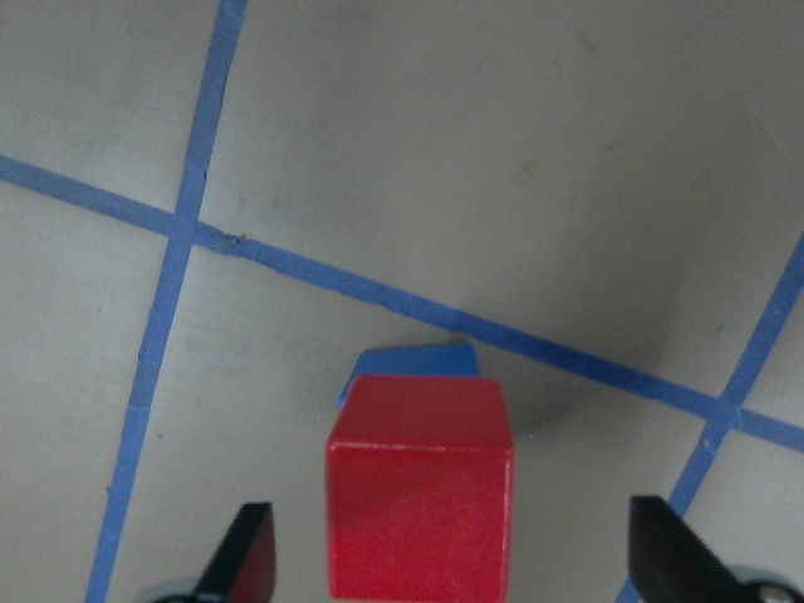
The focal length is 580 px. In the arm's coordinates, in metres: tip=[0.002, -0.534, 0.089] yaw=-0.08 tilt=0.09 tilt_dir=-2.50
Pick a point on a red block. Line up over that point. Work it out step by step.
Red block: pixel (420, 446)
Spot straight below the gripper: (447, 511)
Gap right in the picture ≈ -0.007 m
Gap up in the picture ≈ 0.024 m
Picture right, in the arm's axes = (cos(yaw), sin(yaw)) = (cos(-0.08), sin(-0.08)) = (0.997, -0.080)
Picture up, in the arm's axes = (-sin(yaw), cos(yaw)) = (0.080, 0.997)
Move = gap right * picture right + gap up * picture up = -0.007 * (0.997, -0.080) + 0.024 * (0.080, 0.997) = (-0.005, 0.024) m
Goal = tip + move = (0.002, -0.534) + (-0.005, 0.024) = (-0.003, -0.510) m
Distance to move = sqrt((-0.005)^2 + 0.024^2) = 0.025 m
Lined up before moving (within 0.02 m)? 0.025 >= 0.02, so no
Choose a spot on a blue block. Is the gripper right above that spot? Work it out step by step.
Blue block: pixel (447, 358)
Spot straight below the gripper: (447, 511)
Gap right in the picture ≈ 0.000 m
Gap up in the picture ≈ 0.024 m
Picture right, in the arm's axes = (cos(yaw), sin(yaw)) = (cos(-0.08), sin(-0.08)) = (0.997, -0.080)
Picture up, in the arm's axes = (-sin(yaw), cos(yaw)) = (0.080, 0.997)
Move = gap right * picture right + gap up * picture up = 0.000 * (0.997, -0.080) + 0.024 * (0.080, 0.997) = (0.002, 0.024) m
Goal = tip + move = (0.002, -0.534) + (0.002, 0.024) = (0.004, -0.510) m
Distance to move = sqrt(0.002^2 + 0.024^2) = 0.024 m
Lined up (within 0.02 m)? 0.024 >= 0.02, so no
